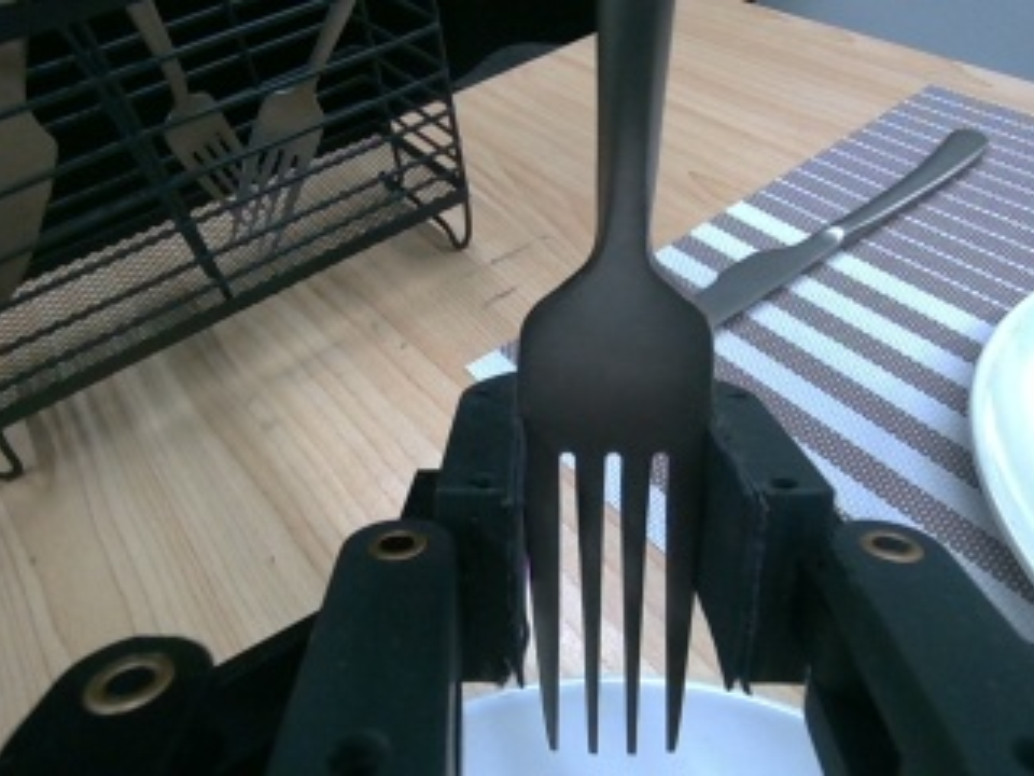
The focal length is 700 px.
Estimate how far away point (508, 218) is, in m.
0.32
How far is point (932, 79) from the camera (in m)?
0.37
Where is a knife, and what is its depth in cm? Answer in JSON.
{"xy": [11, 143], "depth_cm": 19.6}
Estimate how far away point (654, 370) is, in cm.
8.3
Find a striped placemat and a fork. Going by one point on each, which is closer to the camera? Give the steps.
Striped placemat: pixel (857, 347), depth ≈ 24.5 cm
Fork: pixel (615, 357), depth ≈ 8.3 cm
Depths: 8.3 < 24.5
Closer to the camera: fork
